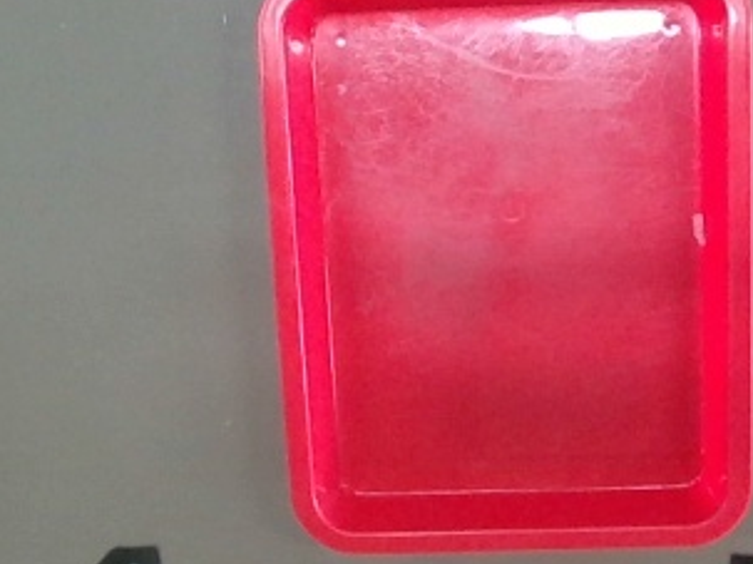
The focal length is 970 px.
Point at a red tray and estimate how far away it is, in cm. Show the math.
Pixel: (515, 209)
Opposite edges: (276, 264), (750, 245)
Size in the image = sqrt((750 - 276)**2 + (264 - 245)**2) = 474 px
Real size ~ 26.6 cm
Depth = focal length * real size / size in the image = 970 * 26.6 / 474 = 54.4 cm
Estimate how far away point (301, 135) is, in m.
0.543
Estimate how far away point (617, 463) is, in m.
0.579
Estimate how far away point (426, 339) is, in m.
0.571
